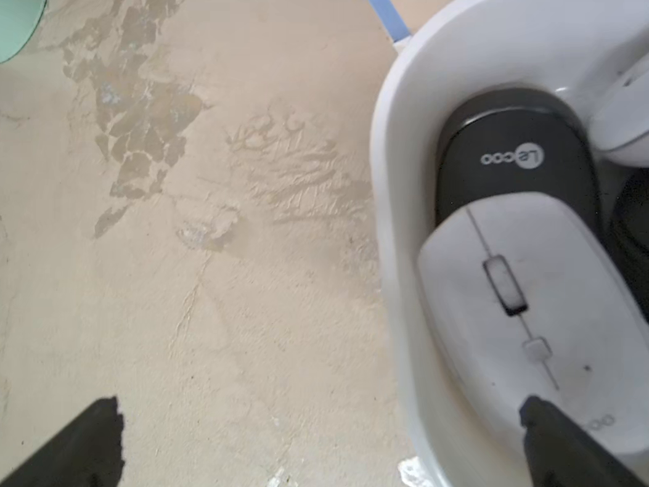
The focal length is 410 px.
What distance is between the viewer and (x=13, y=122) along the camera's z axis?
354 millimetres

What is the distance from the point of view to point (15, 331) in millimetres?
319

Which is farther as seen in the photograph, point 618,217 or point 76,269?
point 76,269

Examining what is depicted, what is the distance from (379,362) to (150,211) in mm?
174

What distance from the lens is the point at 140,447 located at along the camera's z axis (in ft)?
0.841

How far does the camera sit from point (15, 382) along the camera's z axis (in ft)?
1.025

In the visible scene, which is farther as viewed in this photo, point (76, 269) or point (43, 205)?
point (43, 205)

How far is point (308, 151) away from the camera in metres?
0.229

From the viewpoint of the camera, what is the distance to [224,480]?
0.764 feet

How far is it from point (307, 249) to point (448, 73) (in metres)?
0.109

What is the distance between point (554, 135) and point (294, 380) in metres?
0.159

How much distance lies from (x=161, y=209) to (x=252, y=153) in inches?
2.92

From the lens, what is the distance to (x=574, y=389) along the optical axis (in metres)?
0.128

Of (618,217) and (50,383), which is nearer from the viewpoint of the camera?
(618,217)

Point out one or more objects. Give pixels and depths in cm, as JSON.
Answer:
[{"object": "black mouse", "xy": [514, 150], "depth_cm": 15.5}, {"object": "white mouse", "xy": [543, 318], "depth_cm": 13.0}]

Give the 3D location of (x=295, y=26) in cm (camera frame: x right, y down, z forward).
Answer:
(-1.8, -12.4, 24.1)

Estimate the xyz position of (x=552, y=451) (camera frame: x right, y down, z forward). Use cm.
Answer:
(4.7, 3.9, 9.0)

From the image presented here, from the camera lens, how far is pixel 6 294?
329mm
